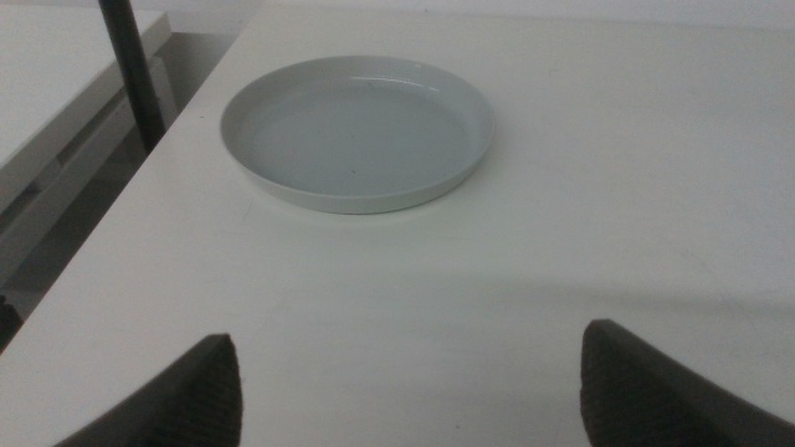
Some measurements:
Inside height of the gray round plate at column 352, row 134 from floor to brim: 0.7 inches
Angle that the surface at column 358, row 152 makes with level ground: 1 deg
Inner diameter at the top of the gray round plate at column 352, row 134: 7.0 inches
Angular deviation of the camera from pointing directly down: 50 deg
